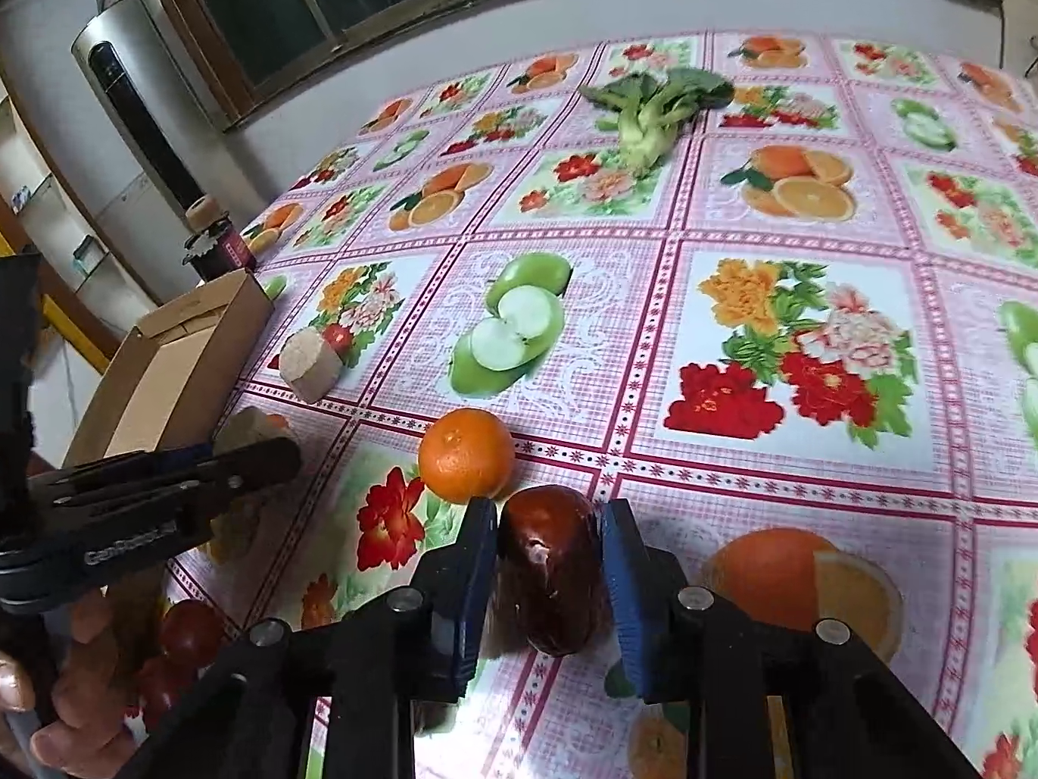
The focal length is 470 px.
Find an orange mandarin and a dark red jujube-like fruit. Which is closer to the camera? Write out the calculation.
Orange mandarin: pixel (467, 453), depth ≈ 14.8 cm
Dark red jujube-like fruit: pixel (551, 566), depth ≈ 10.7 cm
Comparison: 10.7 < 14.8
Closer to the camera: dark red jujube-like fruit
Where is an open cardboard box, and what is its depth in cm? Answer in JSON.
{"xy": [169, 363], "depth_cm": 31.8}
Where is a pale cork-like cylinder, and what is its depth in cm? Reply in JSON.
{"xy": [311, 367], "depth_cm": 21.1}
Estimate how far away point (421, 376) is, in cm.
20.9
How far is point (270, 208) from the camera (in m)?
0.46
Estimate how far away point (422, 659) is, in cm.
6.5
